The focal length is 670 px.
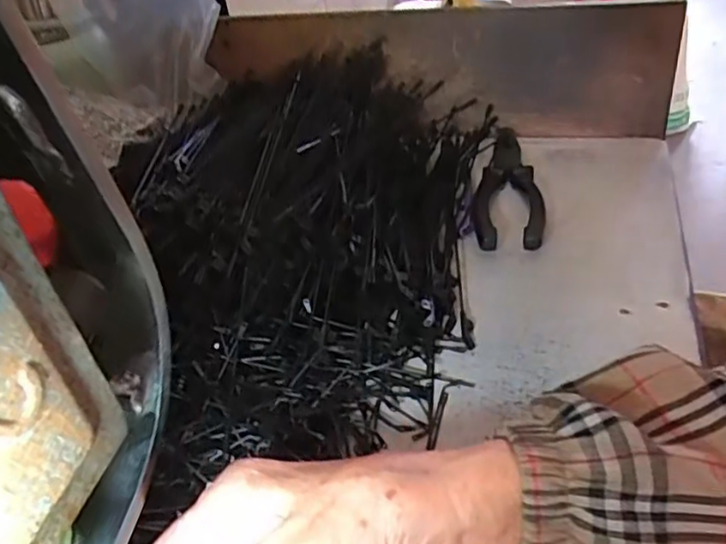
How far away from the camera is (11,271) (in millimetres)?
150

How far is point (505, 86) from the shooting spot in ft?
1.880

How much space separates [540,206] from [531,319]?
0.113m

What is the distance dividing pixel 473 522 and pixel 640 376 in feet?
0.303

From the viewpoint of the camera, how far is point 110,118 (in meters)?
0.538

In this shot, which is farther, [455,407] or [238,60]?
[238,60]

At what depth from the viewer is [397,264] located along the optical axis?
1.391ft

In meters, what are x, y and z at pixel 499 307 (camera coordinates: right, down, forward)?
(0.086, 0.023, 0.418)

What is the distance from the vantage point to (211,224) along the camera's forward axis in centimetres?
40.7

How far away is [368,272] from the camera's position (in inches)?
16.09

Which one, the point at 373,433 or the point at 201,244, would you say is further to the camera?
the point at 201,244

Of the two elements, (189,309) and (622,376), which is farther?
(189,309)

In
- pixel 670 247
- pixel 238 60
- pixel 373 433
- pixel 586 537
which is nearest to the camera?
pixel 586 537

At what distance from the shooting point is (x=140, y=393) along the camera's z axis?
0.244 meters

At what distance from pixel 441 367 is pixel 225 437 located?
0.423 ft

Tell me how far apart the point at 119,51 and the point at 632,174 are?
1.502 feet

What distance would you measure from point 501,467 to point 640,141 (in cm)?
41.0

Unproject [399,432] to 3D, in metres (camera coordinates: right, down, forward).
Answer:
(0.019, 0.085, 0.353)

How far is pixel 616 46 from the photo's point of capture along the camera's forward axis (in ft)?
1.721

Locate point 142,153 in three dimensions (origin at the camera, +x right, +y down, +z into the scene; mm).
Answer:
(-174, -93, 527)

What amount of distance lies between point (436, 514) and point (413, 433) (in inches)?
5.29

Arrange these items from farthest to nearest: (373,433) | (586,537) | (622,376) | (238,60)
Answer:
(238,60) → (373,433) → (622,376) → (586,537)

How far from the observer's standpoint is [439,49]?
1.876ft
